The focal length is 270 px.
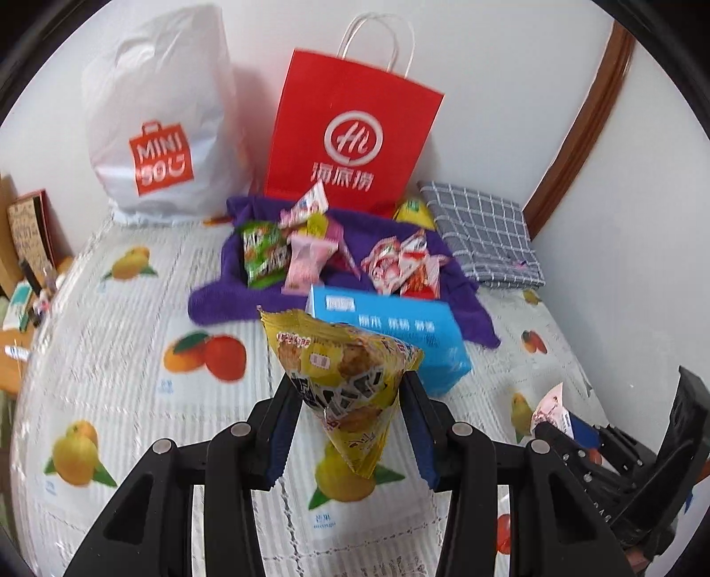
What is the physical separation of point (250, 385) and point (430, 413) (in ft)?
0.610

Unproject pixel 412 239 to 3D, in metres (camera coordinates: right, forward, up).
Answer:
(0.098, 0.404, 0.105)

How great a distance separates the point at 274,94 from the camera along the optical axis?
0.336m

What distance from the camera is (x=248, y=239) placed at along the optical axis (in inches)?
10.86

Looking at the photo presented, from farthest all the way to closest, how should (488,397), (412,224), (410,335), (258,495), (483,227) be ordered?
(483,227) > (412,224) > (488,397) > (410,335) > (258,495)

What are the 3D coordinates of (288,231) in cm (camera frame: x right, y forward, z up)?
(-7.2, 30.8, 9.0)

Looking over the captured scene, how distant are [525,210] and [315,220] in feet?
2.214

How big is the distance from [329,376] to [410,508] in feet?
0.618

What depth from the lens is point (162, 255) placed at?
290 mm

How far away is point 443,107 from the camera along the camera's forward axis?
39.9 cm

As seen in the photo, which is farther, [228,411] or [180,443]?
[228,411]

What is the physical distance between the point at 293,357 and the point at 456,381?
22.0 cm

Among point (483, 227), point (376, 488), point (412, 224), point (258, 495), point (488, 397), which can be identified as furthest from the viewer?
point (483, 227)

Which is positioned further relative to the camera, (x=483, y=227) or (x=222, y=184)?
(x=483, y=227)

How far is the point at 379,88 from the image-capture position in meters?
0.281

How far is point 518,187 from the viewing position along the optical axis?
1.877ft

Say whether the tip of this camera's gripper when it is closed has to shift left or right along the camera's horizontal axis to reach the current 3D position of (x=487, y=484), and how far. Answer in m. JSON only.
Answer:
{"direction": "right", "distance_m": 0.034}

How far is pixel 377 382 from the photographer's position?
0.290 ft

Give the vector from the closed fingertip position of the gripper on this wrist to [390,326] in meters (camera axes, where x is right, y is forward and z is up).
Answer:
(0.037, 0.110, 0.019)

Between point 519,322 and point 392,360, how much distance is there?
0.441 m

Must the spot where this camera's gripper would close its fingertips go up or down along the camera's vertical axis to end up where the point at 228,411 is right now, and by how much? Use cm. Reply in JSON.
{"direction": "down", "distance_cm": 5.3}

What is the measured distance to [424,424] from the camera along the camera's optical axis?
79 millimetres

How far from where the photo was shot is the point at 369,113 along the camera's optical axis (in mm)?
309

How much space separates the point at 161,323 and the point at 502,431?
397 mm

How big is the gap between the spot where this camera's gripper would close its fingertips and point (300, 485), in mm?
120

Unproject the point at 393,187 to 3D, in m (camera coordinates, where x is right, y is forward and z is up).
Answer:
(0.073, 0.413, 0.197)

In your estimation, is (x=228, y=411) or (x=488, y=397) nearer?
(x=228, y=411)
